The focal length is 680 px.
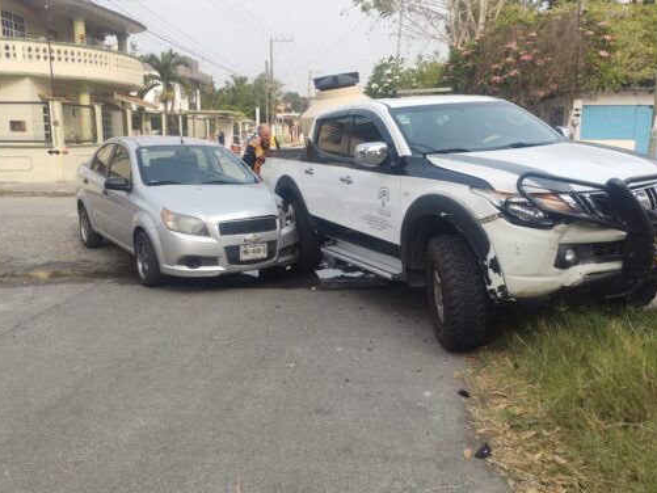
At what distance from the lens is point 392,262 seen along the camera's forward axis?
19.3 feet

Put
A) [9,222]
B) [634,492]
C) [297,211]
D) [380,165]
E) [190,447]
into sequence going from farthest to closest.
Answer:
[9,222] > [297,211] > [380,165] > [190,447] > [634,492]

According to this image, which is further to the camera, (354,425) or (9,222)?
(9,222)

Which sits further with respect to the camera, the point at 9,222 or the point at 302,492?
the point at 9,222

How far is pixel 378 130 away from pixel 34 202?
40.8ft

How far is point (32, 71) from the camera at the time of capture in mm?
24202

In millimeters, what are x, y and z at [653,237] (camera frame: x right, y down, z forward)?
(2009, -53, 4223)

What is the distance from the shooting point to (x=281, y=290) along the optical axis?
7232mm

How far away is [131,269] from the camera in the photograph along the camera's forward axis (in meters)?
8.38

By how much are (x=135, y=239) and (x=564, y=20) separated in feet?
48.5

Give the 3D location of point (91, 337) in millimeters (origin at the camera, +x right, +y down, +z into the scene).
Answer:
(-1980, 760, 5638)

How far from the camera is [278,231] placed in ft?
24.0

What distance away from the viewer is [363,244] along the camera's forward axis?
640cm

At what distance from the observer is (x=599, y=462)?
3278 mm

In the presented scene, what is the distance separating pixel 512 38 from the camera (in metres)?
18.6

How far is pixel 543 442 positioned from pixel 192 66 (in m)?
60.1

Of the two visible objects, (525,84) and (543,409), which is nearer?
(543,409)

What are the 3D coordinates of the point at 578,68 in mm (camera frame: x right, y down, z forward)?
(6700, -4754, 18265)

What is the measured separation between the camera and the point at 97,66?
87.2 ft

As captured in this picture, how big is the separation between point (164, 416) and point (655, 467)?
265cm

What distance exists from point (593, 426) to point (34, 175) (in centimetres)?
2024

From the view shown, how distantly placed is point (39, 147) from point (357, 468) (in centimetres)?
1978

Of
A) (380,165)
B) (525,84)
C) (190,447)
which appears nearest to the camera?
(190,447)
